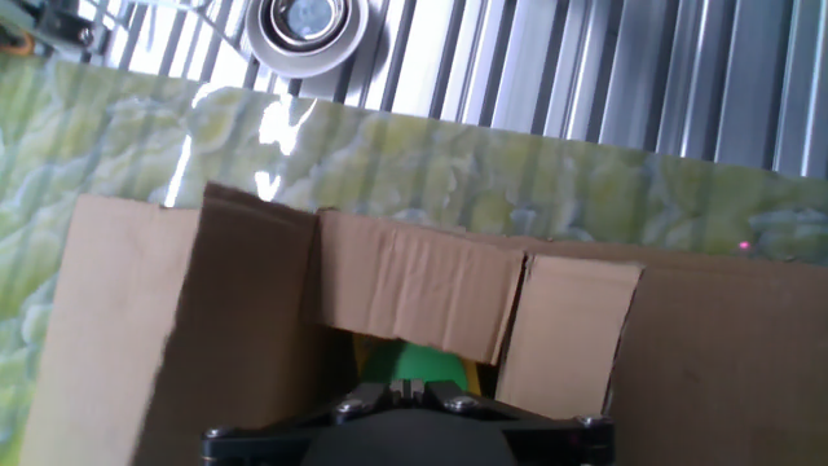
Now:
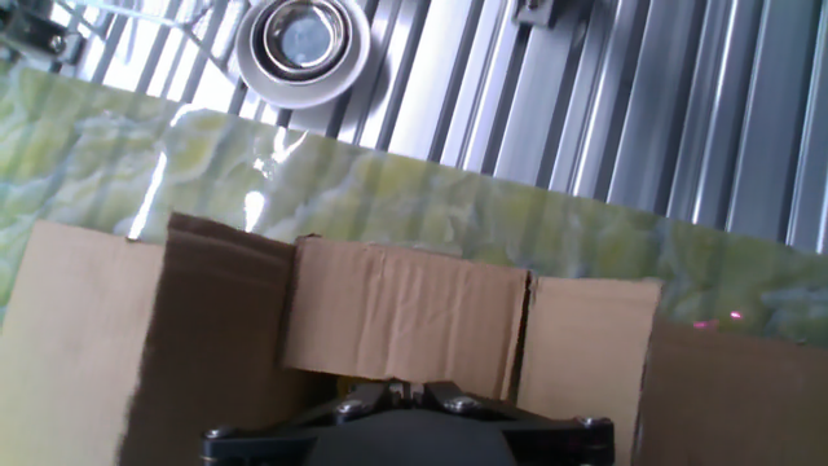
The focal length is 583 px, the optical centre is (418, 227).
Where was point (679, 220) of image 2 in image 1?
[668, 155]
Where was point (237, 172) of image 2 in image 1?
[255, 140]
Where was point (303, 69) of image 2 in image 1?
[308, 41]
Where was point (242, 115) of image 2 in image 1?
[256, 89]
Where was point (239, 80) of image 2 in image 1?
[252, 56]
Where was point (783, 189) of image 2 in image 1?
[767, 119]
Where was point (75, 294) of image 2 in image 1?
[118, 259]
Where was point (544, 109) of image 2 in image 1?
[535, 61]
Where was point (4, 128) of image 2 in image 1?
[44, 116]
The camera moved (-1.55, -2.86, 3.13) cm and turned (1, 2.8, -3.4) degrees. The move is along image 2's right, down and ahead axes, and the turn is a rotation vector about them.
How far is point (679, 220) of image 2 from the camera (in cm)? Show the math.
Same point in image 1: (668, 155)
Lens distortion: small
Without the rotation = (668, 155) rotated by (-1, -2.8, 3.4) degrees = (638, 180)
Parallax in x = 638 - 679 = -41 px
Pixels from centre = 638 - 418 = 220 px
Depth = (focal length * move right - pixels from centre * move ahead) / parallax = (583 * (-1.55) - 220 * 3.13) / (-41) = (-903.65 - 688.6) / (-41) = -1592.25 / (-41) = 38.8 cm
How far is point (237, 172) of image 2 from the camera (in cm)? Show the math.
Same point in image 1: (255, 140)
Lens distortion: small
Without the rotation = (255, 140) rotated by (-1, -2.8, 3.4) degrees = (230, 139)
Parallax in y = 139 - 172 = -33 px
Pixels from centre = 139 - 227 = -88 px
Depth = (focal length * move down - pixels from centre * move ahead) / parallax = (583 * (-2.86) - (-88) * 3.13) / (-33) = (-1667.38 - (-275.44)) / (-33) = -1391.94 / (-33) = 42.2 cm
